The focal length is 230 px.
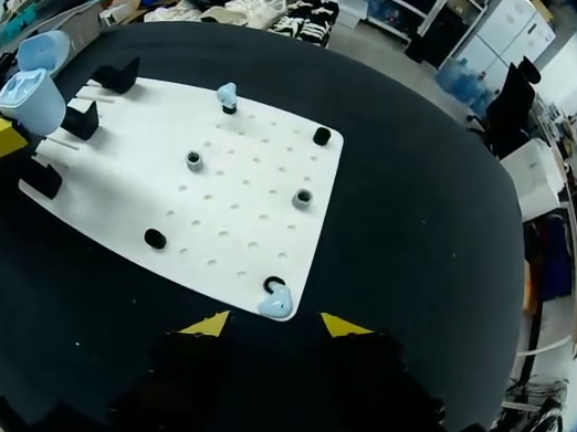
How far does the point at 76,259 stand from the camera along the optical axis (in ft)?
0.397

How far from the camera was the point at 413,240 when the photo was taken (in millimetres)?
186

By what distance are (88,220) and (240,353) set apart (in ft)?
0.479

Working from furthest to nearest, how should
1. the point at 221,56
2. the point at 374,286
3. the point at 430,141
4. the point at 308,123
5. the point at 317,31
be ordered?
the point at 317,31 → the point at 430,141 → the point at 221,56 → the point at 308,123 → the point at 374,286

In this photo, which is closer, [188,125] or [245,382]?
[245,382]

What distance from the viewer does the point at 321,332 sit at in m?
0.146

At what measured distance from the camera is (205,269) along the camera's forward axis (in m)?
0.136

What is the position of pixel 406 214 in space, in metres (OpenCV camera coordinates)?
(0.107, -0.002, 0.192)

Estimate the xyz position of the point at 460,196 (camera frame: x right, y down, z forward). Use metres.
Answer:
(0.206, -0.026, 0.223)

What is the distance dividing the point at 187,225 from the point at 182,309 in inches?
2.20

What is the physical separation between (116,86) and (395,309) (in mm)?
316

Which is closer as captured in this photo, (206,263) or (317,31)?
(206,263)

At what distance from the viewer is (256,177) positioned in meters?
0.163

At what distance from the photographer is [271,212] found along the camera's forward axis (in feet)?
0.514

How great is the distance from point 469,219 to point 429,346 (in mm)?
153

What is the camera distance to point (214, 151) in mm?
163

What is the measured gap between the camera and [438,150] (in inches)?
9.40
